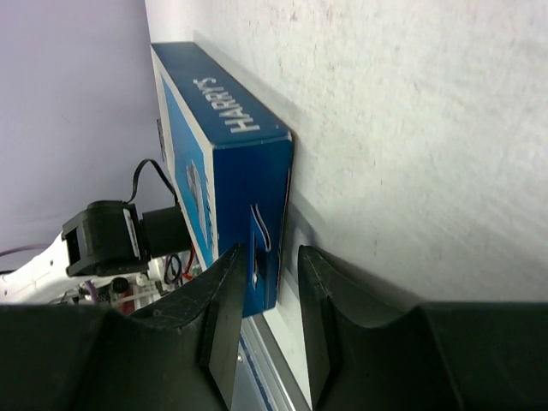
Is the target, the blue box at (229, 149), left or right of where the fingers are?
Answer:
left
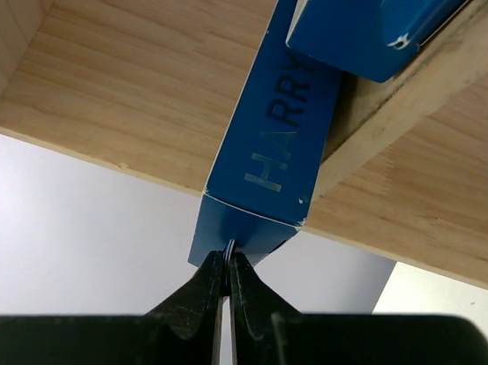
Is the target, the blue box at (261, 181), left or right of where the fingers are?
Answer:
right
